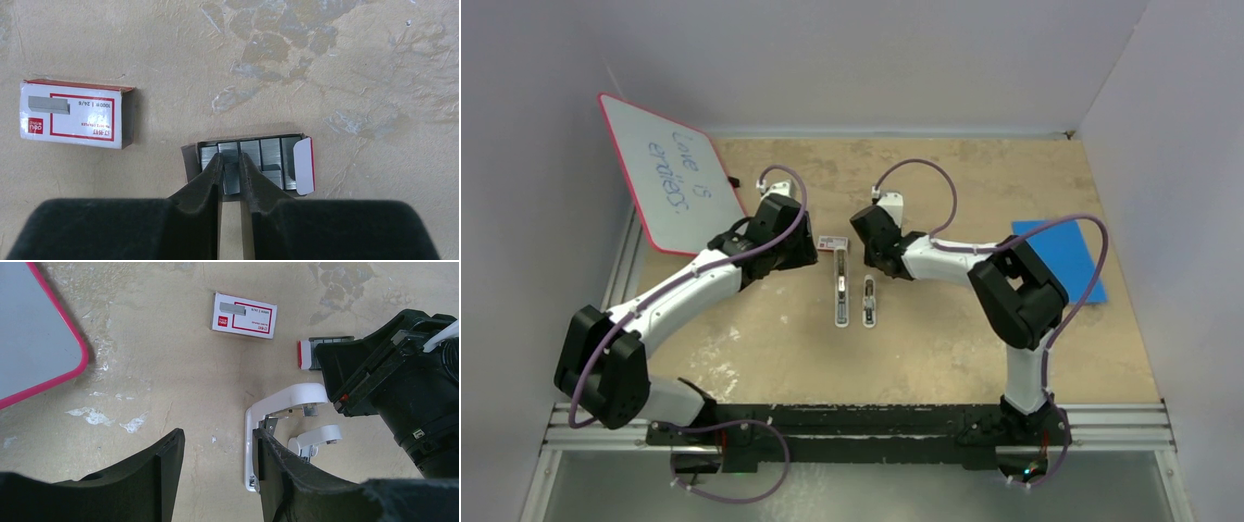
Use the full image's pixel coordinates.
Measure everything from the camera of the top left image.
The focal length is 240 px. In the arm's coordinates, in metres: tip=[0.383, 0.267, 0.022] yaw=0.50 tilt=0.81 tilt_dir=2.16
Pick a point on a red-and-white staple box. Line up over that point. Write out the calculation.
Red-and-white staple box: pixel (73, 114)
Where the gripper would land: (233, 154)
Gap right in the image ≈ -0.099 m
Gap up in the image ≈ 0.028 m
Image right, in the arm's axes = (cos(yaw), sin(yaw)) = (cos(0.50), sin(0.50)) = (0.878, 0.479)
Image up, in the arm's axes = (-sin(yaw), cos(yaw)) = (-0.479, 0.878)
Move = gap right × image right + gap up × image up = -0.099 × (0.878, 0.479) + 0.028 × (-0.479, 0.878) = (-0.100, -0.023) m
New position = tip + move = (0.383, 0.267) + (-0.100, -0.023) = (0.283, 0.244) m
Length of the move = √((-0.100)² + (-0.023)²) = 0.103 m
Lined up before the move (within 0.02 m)? 0.103 ≥ 0.02, so no
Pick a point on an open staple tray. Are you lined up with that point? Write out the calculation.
Open staple tray: pixel (304, 165)
Where the gripper would land: (233, 154)
Gap right in the image ≈ 0.047 m
Gap up in the image ≈ -0.005 m
Image right, in the arm's axes = (cos(yaw), sin(yaw)) = (cos(0.50), sin(0.50)) = (0.878, 0.479)
Image up, in the arm's axes = (-sin(yaw), cos(yaw)) = (-0.479, 0.878)
Move = gap right × image right + gap up × image up = 0.047 × (0.878, 0.479) + (-0.005) × (-0.479, 0.878) = (0.044, 0.018) m
New position = tip + move = (0.383, 0.267) + (0.044, 0.018) = (0.427, 0.285) m
Length of the move = √(0.044² + 0.018²) = 0.048 m
Lined up (within 0.02 m)? 0.048 ≥ 0.02, so no
